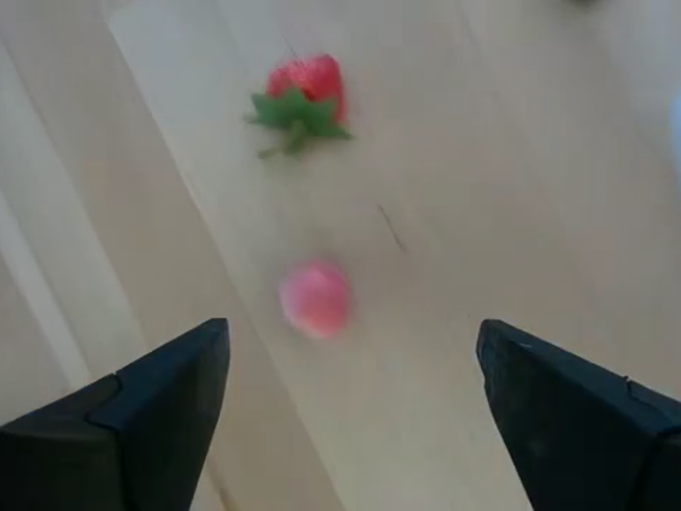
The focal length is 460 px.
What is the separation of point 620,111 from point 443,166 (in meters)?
0.076

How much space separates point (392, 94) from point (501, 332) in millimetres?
134

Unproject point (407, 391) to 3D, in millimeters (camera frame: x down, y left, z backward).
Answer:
(59, -29, -203)

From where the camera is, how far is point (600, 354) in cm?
20.0

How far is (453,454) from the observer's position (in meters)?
0.203

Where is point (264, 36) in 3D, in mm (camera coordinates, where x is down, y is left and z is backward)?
(-95, 33, -198)

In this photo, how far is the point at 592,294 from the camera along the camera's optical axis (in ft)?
0.654

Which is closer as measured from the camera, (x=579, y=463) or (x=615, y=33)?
(x=579, y=463)

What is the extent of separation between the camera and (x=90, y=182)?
202 mm

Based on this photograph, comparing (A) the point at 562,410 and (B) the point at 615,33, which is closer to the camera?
(A) the point at 562,410

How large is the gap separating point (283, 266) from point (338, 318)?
35 millimetres

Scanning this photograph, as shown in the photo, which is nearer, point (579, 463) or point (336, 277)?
point (579, 463)

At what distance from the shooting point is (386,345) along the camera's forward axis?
0.202 meters

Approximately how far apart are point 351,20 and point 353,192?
0.073 metres

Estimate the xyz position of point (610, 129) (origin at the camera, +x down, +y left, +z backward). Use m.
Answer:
(-0.052, -0.112, -0.196)

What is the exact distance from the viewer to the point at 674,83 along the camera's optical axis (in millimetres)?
195

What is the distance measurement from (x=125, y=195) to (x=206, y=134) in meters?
0.046

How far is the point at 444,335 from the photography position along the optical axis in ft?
0.661

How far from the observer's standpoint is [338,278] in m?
0.195

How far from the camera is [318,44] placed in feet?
0.648

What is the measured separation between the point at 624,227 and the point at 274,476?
0.611ft
